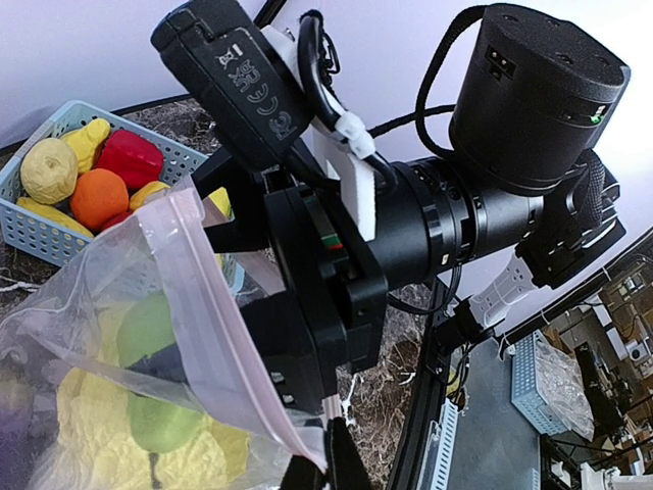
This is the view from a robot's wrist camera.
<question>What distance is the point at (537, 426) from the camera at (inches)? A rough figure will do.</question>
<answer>28 in</answer>
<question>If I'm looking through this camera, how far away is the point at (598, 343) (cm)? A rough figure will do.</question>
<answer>295 cm</answer>
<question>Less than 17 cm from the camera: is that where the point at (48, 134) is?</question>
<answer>nope</answer>
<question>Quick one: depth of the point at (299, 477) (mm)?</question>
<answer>63 mm</answer>
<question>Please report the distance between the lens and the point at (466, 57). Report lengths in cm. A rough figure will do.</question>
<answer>60 cm</answer>
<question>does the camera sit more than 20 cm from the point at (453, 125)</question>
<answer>nope</answer>
